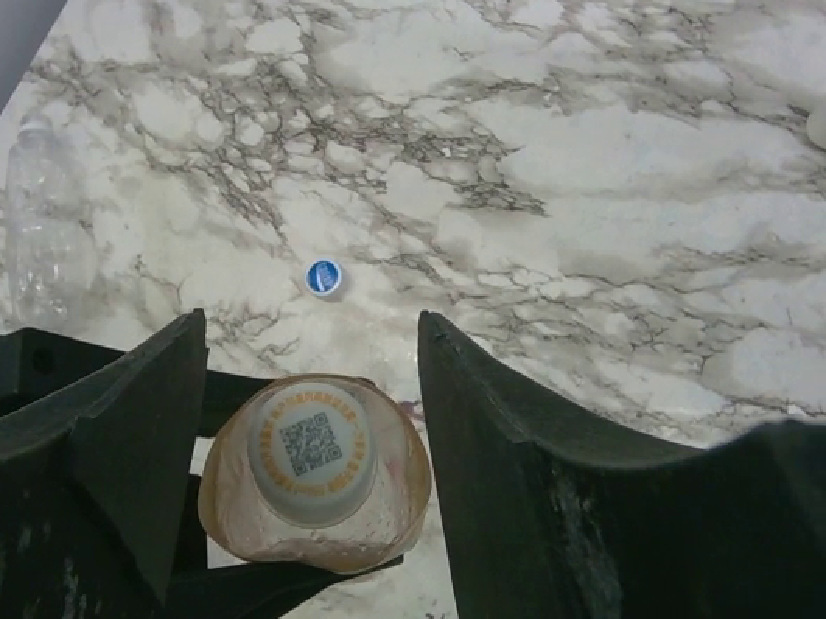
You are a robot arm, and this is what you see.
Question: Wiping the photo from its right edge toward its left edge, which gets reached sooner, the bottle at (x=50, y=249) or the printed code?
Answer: The printed code

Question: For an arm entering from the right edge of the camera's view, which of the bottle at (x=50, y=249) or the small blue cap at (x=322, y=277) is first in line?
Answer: The small blue cap

